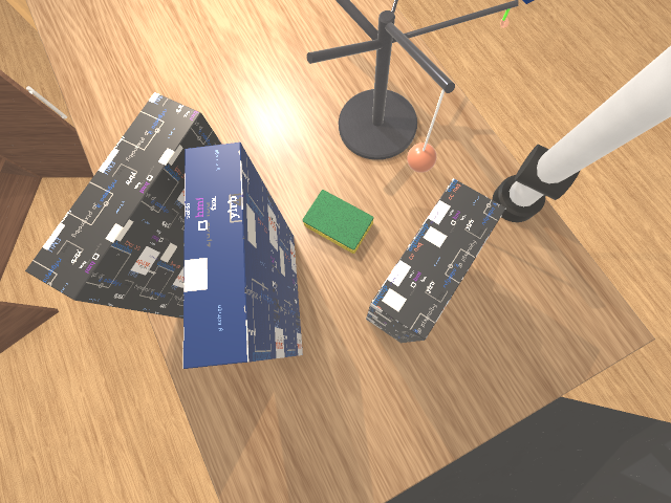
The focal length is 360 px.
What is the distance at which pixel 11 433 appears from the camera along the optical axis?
1.175 m

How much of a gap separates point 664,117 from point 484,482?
74.1cm

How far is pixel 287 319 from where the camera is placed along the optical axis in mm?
464

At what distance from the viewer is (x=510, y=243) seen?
581mm

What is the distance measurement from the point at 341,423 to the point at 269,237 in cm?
30.4

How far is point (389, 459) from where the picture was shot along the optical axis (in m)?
0.511

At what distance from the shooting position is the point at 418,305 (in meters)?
0.361

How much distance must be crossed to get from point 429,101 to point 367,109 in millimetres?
117

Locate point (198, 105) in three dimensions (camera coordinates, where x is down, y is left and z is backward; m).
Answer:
(-0.279, 0.261, -0.686)

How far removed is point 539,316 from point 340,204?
13.90 inches

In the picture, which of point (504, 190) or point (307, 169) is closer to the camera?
point (504, 190)

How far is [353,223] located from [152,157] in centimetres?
31.6

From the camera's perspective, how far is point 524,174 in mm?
484

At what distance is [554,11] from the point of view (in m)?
1.481

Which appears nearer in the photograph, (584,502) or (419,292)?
(419,292)

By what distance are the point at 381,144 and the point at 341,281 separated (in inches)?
9.83

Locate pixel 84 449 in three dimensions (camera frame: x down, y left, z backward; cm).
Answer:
(63.2, 80.3, -115.0)

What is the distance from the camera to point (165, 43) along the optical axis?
0.730 m

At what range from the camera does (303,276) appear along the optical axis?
588 mm

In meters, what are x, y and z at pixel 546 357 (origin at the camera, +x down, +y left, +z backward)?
(0.158, -0.314, -0.534)
